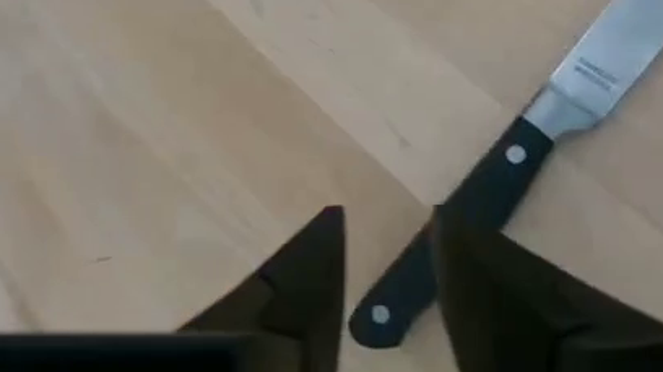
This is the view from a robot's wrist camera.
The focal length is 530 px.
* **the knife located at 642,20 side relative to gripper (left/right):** right
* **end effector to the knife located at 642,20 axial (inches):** 3.1
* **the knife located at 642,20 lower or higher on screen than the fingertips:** higher
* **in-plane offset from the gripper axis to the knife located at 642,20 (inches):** 3.5 right, then 1.2 up
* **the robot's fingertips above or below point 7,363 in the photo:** above
